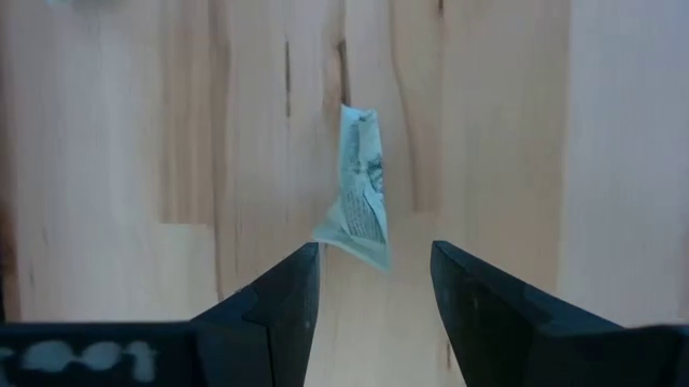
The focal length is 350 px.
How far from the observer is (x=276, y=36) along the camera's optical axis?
0.423 ft

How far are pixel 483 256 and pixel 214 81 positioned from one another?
0.12 meters

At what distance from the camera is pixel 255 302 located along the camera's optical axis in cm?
6.7

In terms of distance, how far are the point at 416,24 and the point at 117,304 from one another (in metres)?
0.16

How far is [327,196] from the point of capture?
13.2 cm

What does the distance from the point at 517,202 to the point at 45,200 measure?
18.7 centimetres

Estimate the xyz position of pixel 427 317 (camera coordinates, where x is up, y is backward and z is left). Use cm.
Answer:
(-4.6, -13.3, -3.1)

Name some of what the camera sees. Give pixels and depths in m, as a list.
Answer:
- crumpled pale green Stevia sachet [361,199]: 0.120 m

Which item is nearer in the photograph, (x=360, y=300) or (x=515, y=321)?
(x=515, y=321)

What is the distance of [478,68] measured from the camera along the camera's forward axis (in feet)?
0.41

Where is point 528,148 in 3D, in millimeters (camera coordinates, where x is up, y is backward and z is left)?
(17, -125, -65)

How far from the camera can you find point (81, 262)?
144 millimetres

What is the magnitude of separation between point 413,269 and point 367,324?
0.03 m

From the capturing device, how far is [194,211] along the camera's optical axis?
138mm

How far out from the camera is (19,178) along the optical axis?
0.14 m

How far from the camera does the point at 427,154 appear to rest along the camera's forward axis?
0.13 meters
